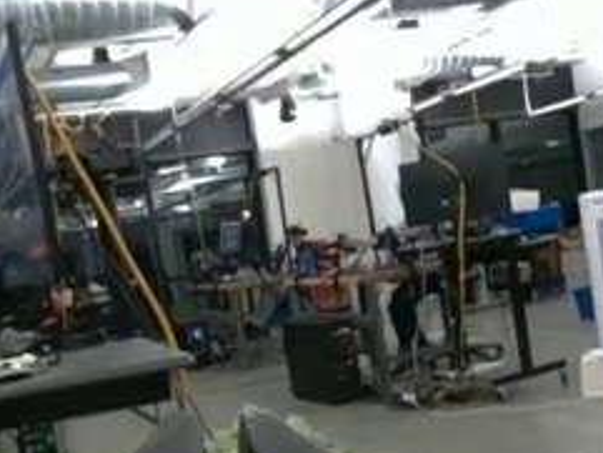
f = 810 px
What's the camera depth reading for the surface at x=434, y=61? Round it. Tell me briefly. Close to 19 ft.
Straight-line distance, the surface at x=331, y=329 to the surface at x=434, y=61? Round it. Tell me briefly. Roughly 7 ft.
How long would a straight line from the surface at x=454, y=43 to the surface at x=509, y=236 be? Round it. Tell me briefly. approx 6 ft
What's the distance to the surface at x=314, y=409 from the camera position? Round it. Tell me briefly. Somewhere near 15 ft.
So how far away from us is the surface at x=436, y=241 in this picture? Round it. Answer in a sentence. I'd estimate 15 ft.
How far is the surface at x=331, y=329 from me, looking through this camera? Round it. Tell me briefly. Depth: 15 ft.
Range to the surface at x=509, y=236? Round it. Tell me briefly. About 15 ft.
